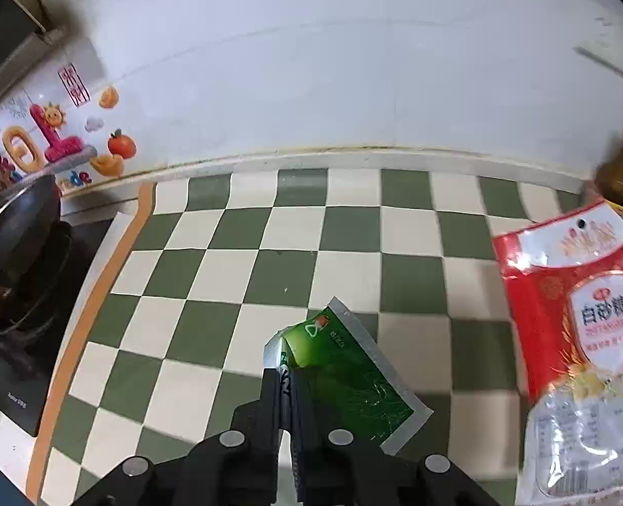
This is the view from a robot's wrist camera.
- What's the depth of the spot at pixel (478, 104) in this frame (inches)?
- The spot at pixel (478, 104) sits about 14.0 in away.
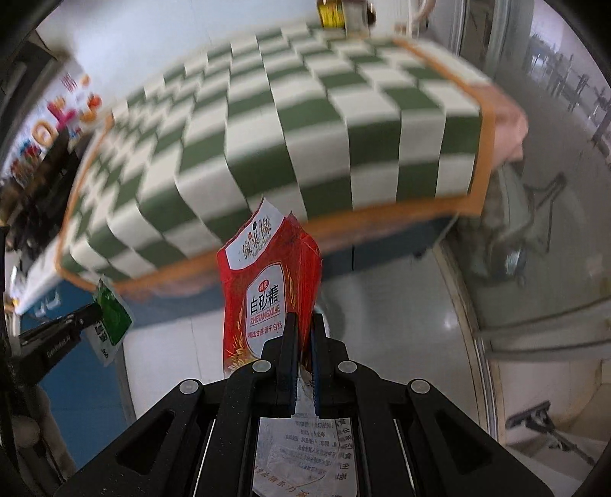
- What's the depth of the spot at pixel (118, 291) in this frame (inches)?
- The spot at pixel (118, 291) sits about 17.5 in away.
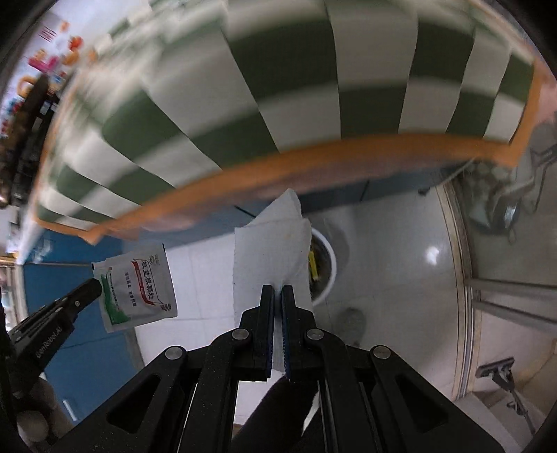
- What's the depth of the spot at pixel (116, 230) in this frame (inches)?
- The spot at pixel (116, 230) sits about 13.8 in away.
